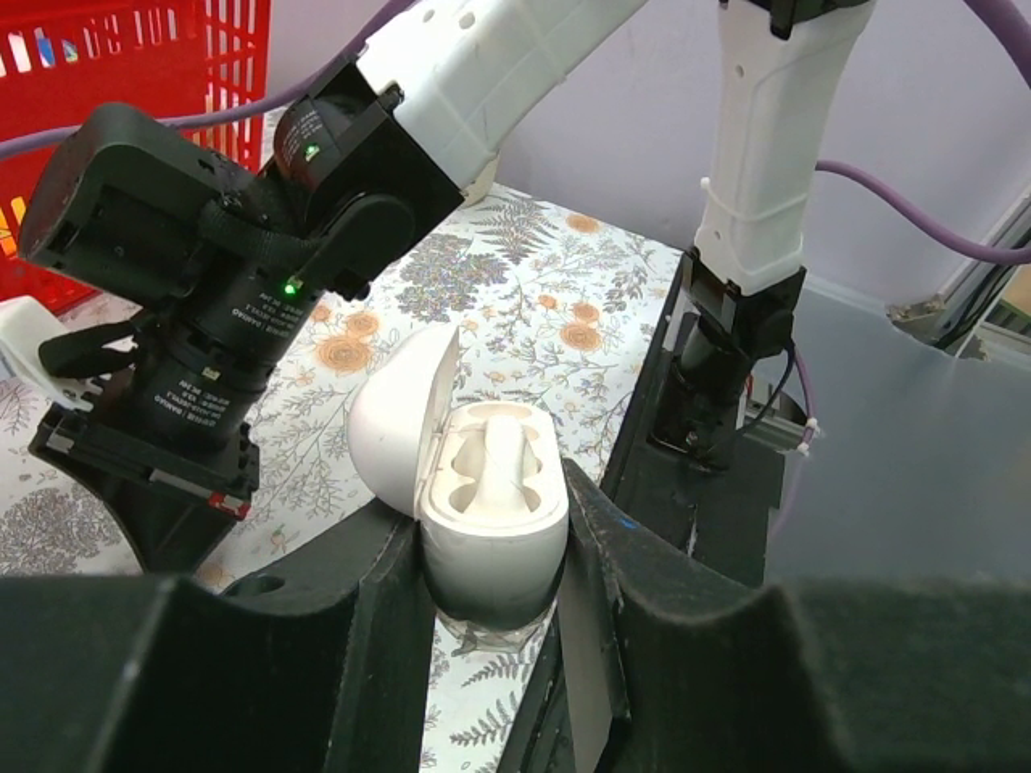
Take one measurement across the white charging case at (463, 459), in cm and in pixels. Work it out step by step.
Physical size ≈ 4.9 cm
Edges: (396, 348), (549, 602)
Apparent size = sqrt((549 - 396)^2 + (602 - 348)^2) = 297 px
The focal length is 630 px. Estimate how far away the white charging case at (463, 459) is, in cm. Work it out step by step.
Distance = focal length * physical size / apparent size = 630 * 4.9 / 297 = 10.4 cm
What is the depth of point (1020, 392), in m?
0.682
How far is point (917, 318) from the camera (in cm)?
72.1
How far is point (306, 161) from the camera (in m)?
0.264
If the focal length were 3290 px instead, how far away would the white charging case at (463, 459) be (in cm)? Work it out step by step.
Distance = focal length * physical size / apparent size = 3290 * 4.9 / 297 = 54.3 cm
